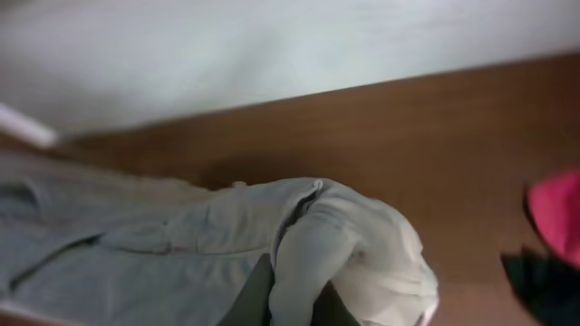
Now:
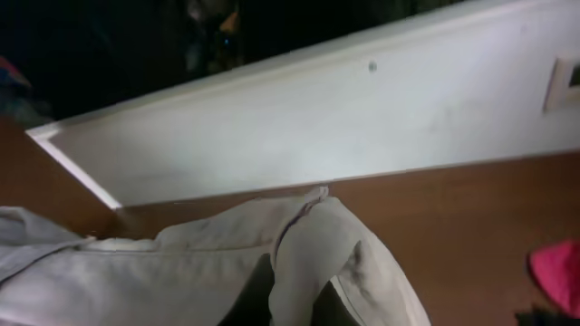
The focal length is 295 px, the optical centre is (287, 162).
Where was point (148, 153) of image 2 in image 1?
[60, 74]
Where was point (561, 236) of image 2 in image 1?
[569, 164]
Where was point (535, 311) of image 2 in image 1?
[524, 255]
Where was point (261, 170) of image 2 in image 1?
[212, 88]
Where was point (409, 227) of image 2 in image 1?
[390, 155]
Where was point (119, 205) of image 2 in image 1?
[55, 133]
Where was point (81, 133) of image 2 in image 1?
out of view
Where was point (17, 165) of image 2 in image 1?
out of view
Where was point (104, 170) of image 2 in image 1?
[14, 98]
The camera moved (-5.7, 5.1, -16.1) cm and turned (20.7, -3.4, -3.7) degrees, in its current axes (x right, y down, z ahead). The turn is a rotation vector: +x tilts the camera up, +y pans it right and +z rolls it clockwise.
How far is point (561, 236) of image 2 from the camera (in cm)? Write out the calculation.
Same point in image 1: (569, 164)
Lens distortion: small
Without the rotation = (569, 164) rotated by (-20.7, 3.4, 3.7) degrees = (627, 302)
Parallax in x = 627 - 561 = 66 px
Pixels from centre = 627 - 287 = 340 px
Depth = (focal length * move right - pixels from centre * move ahead) / parallax = (295 * (-5.7) - 340 * (-16.1)) / 66 = (-1681.5 - (-5474)) / 66 = 3792.5 / 66 = 57.5 cm
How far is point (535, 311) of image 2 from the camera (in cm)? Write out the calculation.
Same point in image 1: (524, 255)
Lens distortion: small
Without the rotation = (524, 255) rotated by (-20.7, 3.4, 3.7) degrees = (604, 428)
Parallax in y = 428 - 311 = 117 px
Pixels from centre = 428 - 162 = 266 px
Depth = (focal length * move down - pixels from centre * move ahead) / parallax = (295 * 5.1 - 266 * (-16.1)) / 117 = (1504.5 - (-4282.6)) / 117 = 5787.1 / 117 = 49.5 cm
